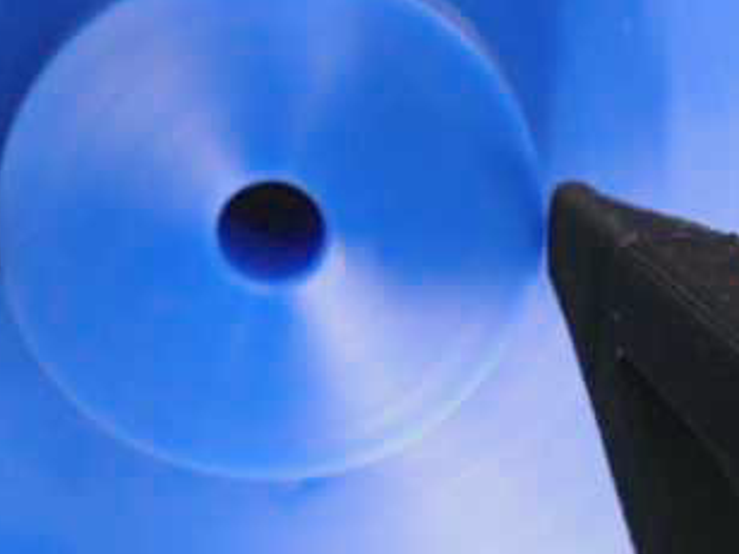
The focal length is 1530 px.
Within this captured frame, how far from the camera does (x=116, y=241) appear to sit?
0.176 meters

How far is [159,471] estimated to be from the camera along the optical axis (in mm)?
195

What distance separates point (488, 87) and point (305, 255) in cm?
2.9

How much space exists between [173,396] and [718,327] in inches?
3.19

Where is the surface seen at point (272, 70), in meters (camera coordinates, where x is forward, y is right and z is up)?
(0.171, -0.011, 0.023)

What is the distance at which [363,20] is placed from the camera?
170 millimetres

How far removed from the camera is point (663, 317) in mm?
133

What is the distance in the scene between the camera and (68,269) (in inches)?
6.96

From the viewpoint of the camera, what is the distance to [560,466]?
7.82 inches

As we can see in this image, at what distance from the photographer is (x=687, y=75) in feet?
0.601

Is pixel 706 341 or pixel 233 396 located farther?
pixel 233 396

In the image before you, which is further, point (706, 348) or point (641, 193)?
point (641, 193)

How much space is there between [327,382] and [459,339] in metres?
0.017

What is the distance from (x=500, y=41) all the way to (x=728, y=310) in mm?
67

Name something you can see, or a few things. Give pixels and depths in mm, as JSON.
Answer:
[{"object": "large gear", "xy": [277, 25], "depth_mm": 169}]

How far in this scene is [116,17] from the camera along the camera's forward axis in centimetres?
16.7

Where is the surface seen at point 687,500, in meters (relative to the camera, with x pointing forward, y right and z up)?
(0.138, 0.028, -0.020)
